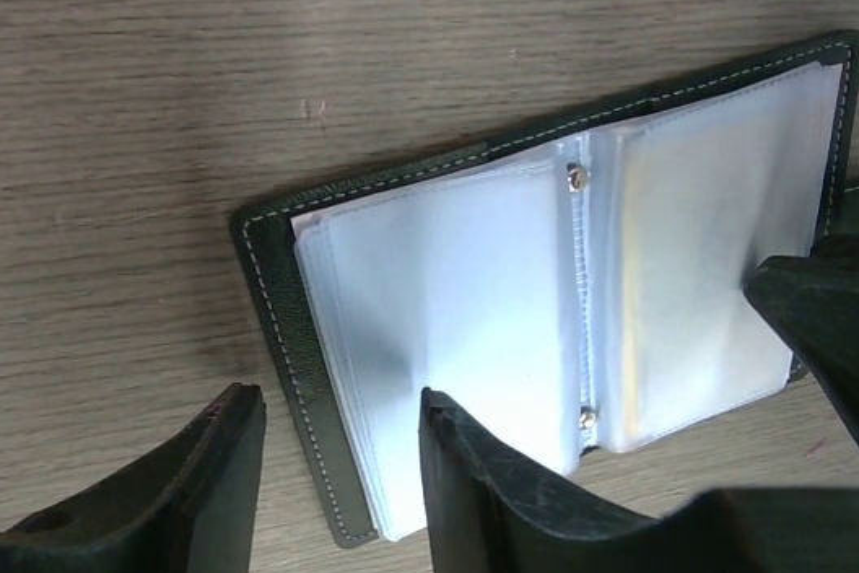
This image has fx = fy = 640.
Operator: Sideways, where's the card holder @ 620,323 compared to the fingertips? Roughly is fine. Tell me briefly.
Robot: Something like 7cm to the right.
